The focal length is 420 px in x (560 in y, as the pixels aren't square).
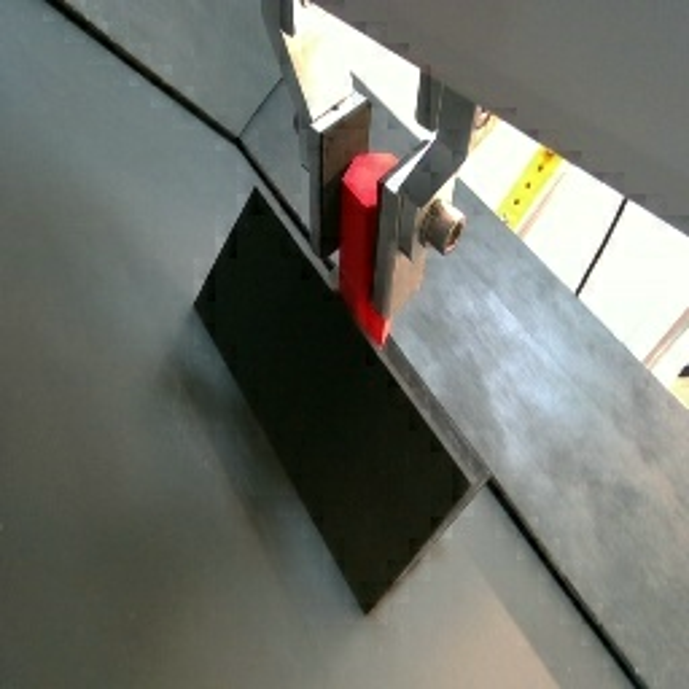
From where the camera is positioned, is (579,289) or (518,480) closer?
(518,480)

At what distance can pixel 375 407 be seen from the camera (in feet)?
0.460

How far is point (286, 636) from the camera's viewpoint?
0.356 feet

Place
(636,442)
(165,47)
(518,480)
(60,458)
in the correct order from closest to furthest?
(60,458)
(518,480)
(636,442)
(165,47)

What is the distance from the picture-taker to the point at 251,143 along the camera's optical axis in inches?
19.53

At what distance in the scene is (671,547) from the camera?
1.063ft

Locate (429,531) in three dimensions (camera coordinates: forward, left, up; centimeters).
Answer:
(12.9, -2.8, -4.2)

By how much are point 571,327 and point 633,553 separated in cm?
16.4

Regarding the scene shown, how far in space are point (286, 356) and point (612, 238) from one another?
1.634ft

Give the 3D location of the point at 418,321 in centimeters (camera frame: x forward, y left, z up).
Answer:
(40.1, -7.8, 1.8)

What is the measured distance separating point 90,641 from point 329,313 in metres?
0.099

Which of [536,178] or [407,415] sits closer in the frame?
[407,415]

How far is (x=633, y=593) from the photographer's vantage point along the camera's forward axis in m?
0.307

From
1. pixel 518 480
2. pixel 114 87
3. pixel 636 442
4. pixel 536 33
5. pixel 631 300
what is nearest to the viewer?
pixel 536 33

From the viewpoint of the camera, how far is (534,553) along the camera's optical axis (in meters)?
0.318

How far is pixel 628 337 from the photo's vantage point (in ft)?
1.531

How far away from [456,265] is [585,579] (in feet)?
0.785

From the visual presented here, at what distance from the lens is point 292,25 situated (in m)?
0.113

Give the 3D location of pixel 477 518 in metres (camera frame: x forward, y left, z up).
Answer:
(0.275, -0.093, -0.084)

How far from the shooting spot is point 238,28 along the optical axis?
478mm

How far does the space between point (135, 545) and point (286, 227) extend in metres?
0.100

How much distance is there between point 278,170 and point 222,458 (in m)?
0.389

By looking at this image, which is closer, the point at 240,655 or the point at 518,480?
the point at 240,655
